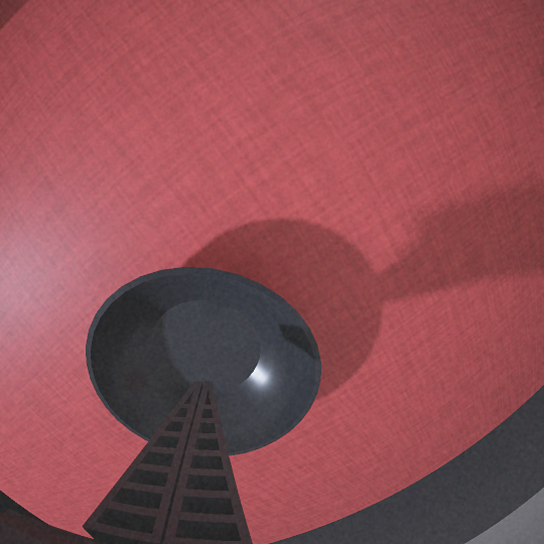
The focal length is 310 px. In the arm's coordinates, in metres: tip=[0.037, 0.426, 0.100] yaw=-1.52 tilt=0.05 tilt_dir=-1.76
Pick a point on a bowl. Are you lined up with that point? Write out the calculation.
Bowl: at (204, 344)
Spot straight below the gripper: (211, 339)
Offset right in the picture ≈ -0.004 m
Offset up in the picture ≈ -0.003 m
Picture right, in the arm's axes = (cos(yaw), sin(yaw)) = (cos(-1.52), sin(-1.52)) = (0.051, -0.999)
Picture up, in the arm's axes = (-sin(yaw), cos(yaw)) = (0.999, 0.051)
Move = offset right × picture right + offset up × picture up = -0.004 × (0.051, -0.999) + (-0.003) × (0.999, 0.051) = (-0.003, 0.004) m
New position = tip + move = (0.037, 0.426) + (-0.003, 0.004) = (0.034, 0.430) m
Length of the move = √((-0.003)² + 0.004²) = 0.005 m
Lined up (within 0.02 m)? 0.005 < 0.02, so yes
